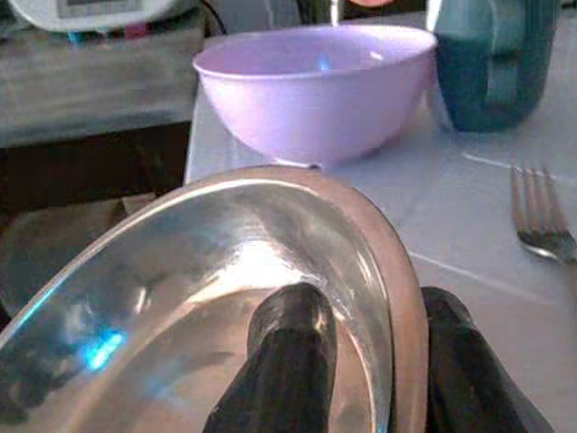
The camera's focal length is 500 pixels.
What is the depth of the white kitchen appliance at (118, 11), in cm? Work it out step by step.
Real size: about 23.1 cm
Endpoints: (17, 11), (182, 11)
Size in the image = 182 - 17 = 165 px
Depth = focal length * real size / size in the image = 500 * 23.1 / 165 = 70.0 cm
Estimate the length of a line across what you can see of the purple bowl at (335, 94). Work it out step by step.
Real size: about 10.9 cm
Endpoints: (209, 99), (422, 92)
Size in the image = sqrt((422 - 209)^2 + (99 - 92)^2) = 213 px
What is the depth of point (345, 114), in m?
0.242
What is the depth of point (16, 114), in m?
0.463
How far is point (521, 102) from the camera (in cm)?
27.9
